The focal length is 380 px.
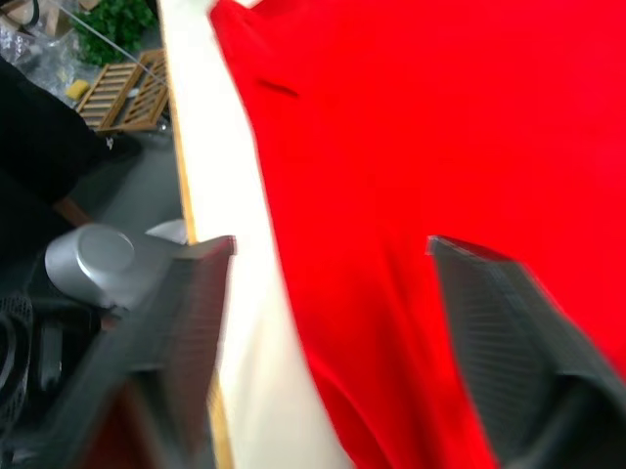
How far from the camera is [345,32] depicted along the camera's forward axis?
0.886 ft

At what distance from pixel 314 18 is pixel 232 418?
270 mm

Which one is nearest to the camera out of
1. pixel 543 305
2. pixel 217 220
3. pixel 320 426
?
pixel 543 305

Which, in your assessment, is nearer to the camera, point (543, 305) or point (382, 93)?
point (543, 305)

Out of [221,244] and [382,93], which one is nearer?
[221,244]

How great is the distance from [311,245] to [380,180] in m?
0.05

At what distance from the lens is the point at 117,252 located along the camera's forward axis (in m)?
0.41

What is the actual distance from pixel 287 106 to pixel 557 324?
215mm

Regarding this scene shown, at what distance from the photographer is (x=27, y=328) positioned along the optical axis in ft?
0.97

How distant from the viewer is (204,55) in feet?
1.05

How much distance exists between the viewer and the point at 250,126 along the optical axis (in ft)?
0.82

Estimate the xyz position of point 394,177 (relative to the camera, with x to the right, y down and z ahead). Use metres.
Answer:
(0.042, -0.028, 0.197)

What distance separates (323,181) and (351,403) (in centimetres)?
11.2

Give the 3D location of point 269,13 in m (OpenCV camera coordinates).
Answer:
(-0.035, -0.174, 0.302)

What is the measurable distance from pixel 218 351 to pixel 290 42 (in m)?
0.25

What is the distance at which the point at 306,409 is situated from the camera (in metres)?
0.16

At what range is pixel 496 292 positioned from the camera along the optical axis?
6.9 cm

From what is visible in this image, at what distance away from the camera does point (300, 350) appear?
173mm

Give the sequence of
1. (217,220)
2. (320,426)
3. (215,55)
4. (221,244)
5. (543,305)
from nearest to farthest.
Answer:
(543,305), (221,244), (320,426), (217,220), (215,55)

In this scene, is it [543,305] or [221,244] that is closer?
[543,305]

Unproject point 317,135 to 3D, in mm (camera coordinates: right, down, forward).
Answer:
(2, -57, 227)

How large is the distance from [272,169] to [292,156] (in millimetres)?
14

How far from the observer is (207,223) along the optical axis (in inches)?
8.80
